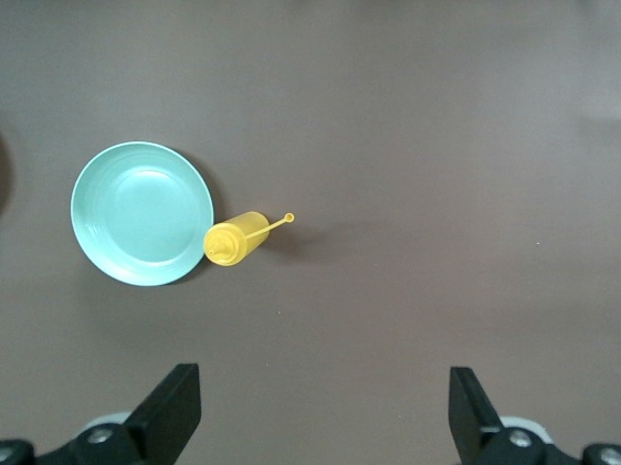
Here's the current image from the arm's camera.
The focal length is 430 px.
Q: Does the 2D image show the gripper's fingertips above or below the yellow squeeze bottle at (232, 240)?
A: below
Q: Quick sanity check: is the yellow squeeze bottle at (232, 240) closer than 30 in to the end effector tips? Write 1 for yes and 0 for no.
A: 1
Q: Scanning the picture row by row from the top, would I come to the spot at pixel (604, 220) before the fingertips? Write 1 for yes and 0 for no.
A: 1
